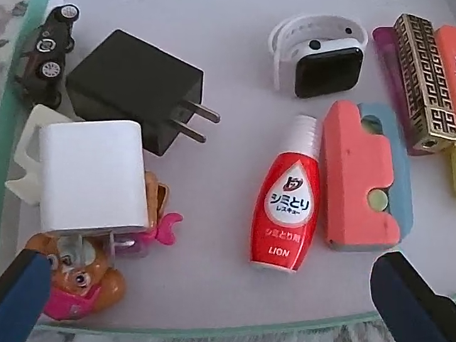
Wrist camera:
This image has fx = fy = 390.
In this photo, the way the red bottle must go, left or right, to reach the tray at 209,1 is left.
Pushing the tray at 209,1 to the red bottle moves it, in depth from the camera, closer
Vertical direction in the photo, the red bottle to the tray at 209,1: up.
